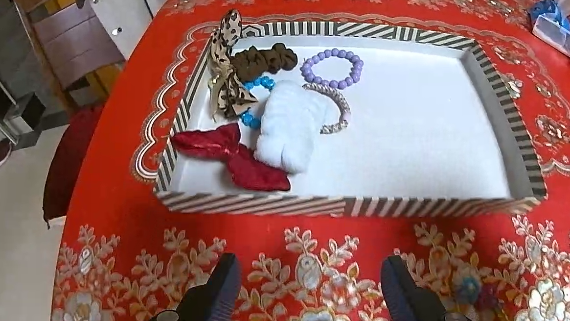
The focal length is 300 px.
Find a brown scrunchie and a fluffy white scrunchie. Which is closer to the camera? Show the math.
Brown scrunchie: pixel (252, 62), depth ≈ 30.2 cm
Fluffy white scrunchie: pixel (295, 113), depth ≈ 23.5 cm
Depths: 23.5 < 30.2
Closer to the camera: fluffy white scrunchie
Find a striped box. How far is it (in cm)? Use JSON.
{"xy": [179, 202], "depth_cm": 22.1}
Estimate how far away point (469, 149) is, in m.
0.267
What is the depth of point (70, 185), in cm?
62.2
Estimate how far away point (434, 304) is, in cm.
8.5
